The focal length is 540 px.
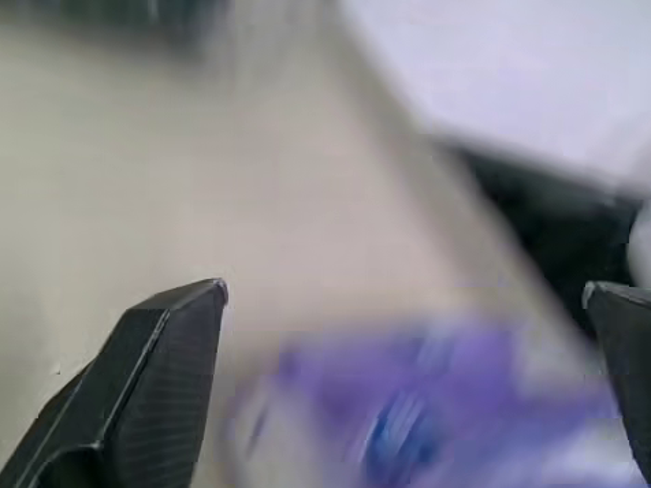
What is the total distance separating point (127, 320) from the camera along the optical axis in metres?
0.075

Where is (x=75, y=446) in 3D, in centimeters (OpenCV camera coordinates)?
(-2.6, 2.1, 5.6)

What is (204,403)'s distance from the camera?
8.5cm

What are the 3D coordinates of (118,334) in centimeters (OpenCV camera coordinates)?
(-2.8, 1.2, 7.2)

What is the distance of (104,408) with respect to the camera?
0.195ft

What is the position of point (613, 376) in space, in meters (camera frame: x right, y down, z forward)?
(0.051, 0.023, 0.094)

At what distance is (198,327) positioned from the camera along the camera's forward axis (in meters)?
0.086

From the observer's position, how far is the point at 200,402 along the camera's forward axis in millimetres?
83

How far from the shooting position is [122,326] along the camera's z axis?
73 millimetres

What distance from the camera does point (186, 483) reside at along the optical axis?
75 millimetres

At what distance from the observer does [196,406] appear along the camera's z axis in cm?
8.1

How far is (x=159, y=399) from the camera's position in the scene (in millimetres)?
68
